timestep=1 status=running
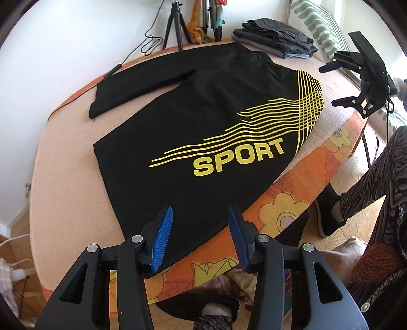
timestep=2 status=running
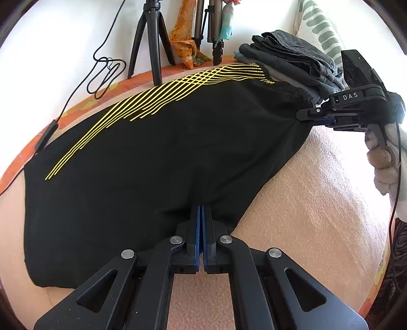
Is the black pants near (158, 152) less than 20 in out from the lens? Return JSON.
{"value": true}
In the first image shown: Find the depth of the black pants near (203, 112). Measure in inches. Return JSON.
{"value_in": 8.8}
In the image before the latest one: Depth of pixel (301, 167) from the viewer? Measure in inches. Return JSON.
{"value_in": 6.9}
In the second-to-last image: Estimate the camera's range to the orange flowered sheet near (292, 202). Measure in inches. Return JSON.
{"value_in": 6.1}
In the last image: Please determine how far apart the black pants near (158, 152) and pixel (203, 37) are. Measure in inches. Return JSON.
{"value_in": 13.5}
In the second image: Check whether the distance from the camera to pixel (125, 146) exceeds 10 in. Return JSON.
{"value": false}
